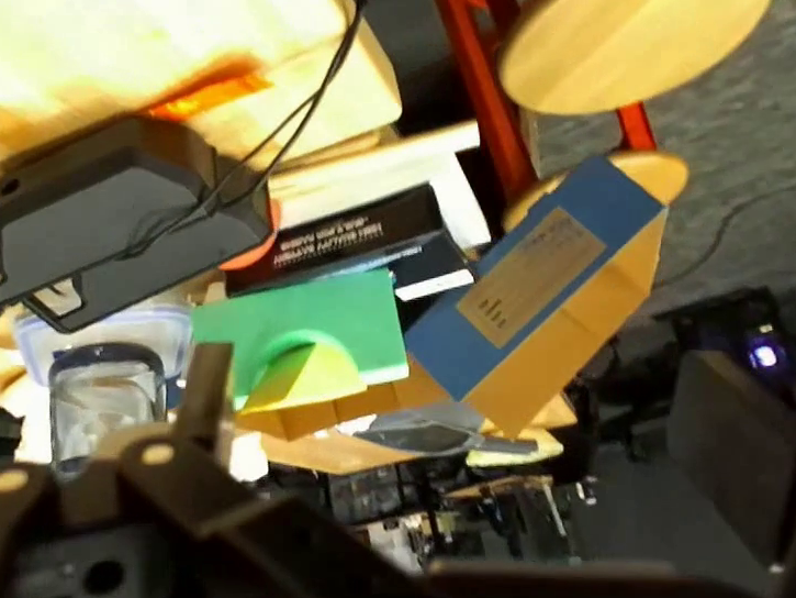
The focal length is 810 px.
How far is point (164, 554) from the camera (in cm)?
11.1
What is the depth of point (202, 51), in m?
0.419
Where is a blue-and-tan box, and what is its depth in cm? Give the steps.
Pixel: (507, 335)
Edges: (451, 395), (646, 192)
Size in the image = sqrt((646 - 451)^2 + (395 - 192)^2) = 281 px
Real size: about 23.4 cm
Depth = focal length * real size / size in the image = 810 * 23.4 / 281 = 67.5 cm
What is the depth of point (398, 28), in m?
1.896
